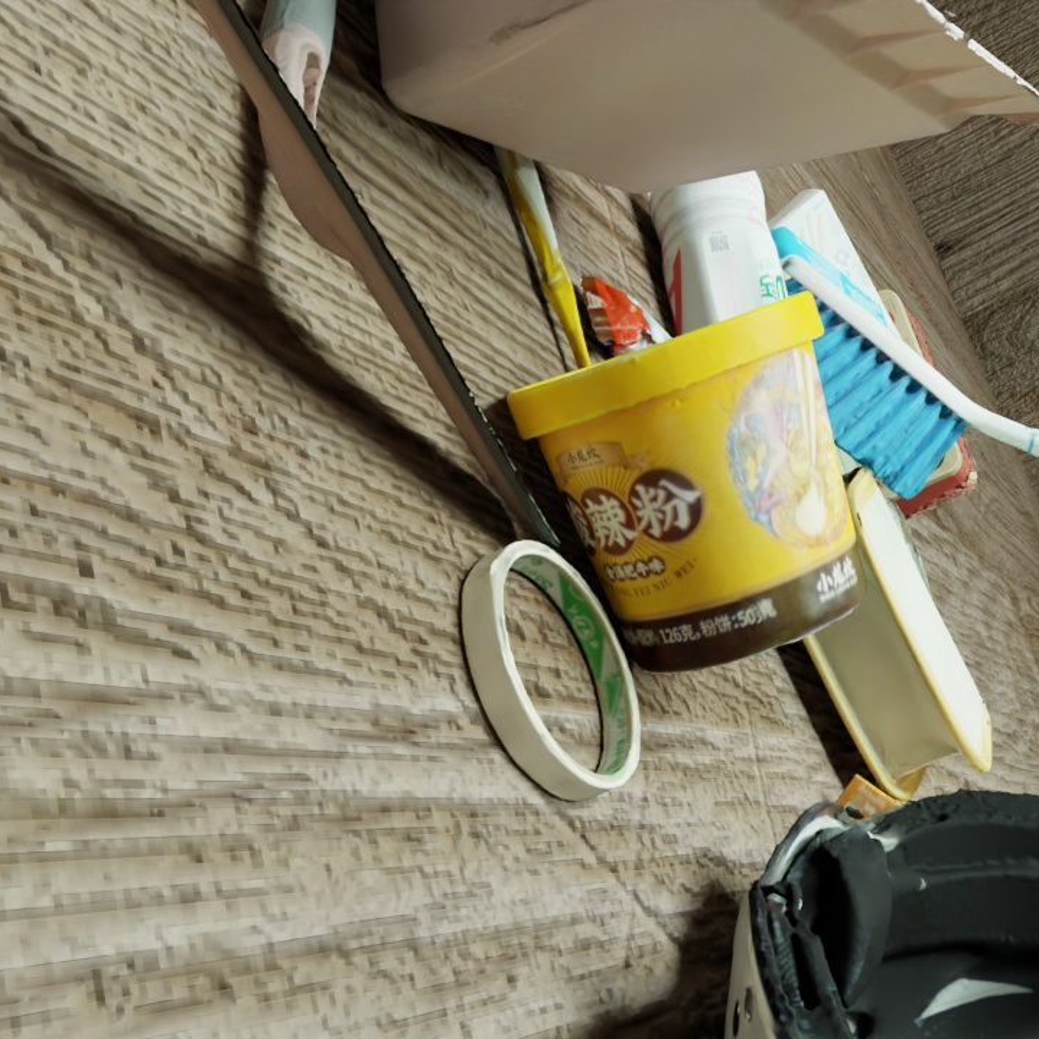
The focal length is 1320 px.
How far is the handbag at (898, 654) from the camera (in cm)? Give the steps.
Opposite edges: (853, 472), (986, 773)
Actual size ~ 18.4 cm
Size in pixels = sqrt((986 - 853)**2 + (773 - 472)**2) = 329 px
Depth = focal length * actual size / size in pixels = 1320 * 18.4 / 329 = 73.8 cm
